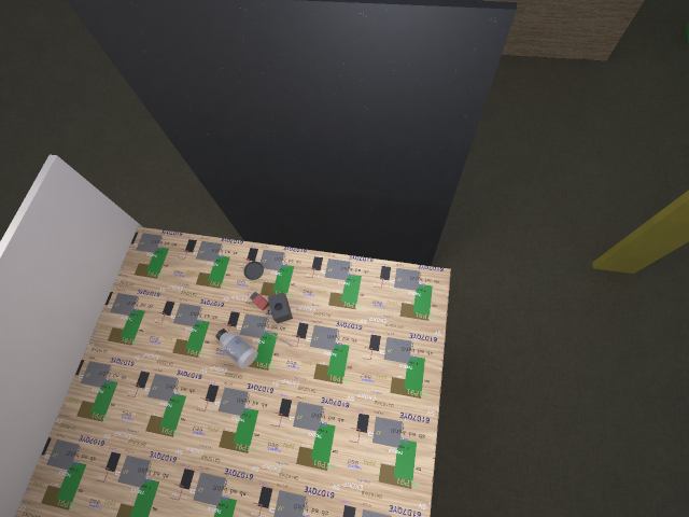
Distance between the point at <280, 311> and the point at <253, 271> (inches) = 6.6
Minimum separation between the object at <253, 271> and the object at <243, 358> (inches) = 5.9
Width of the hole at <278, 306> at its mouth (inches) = 0.8
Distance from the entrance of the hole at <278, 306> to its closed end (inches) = 0.5
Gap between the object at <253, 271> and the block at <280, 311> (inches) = 3.1
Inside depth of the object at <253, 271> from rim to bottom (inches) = 0.3
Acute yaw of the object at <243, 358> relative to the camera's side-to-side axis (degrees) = 39
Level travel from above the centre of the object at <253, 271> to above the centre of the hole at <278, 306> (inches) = 5.8
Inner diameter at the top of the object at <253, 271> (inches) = 2.1
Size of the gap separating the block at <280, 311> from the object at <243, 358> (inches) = 3.4
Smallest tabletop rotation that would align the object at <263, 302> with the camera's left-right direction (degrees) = 42
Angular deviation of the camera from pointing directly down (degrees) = 23
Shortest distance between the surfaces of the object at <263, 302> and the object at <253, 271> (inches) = 1.5
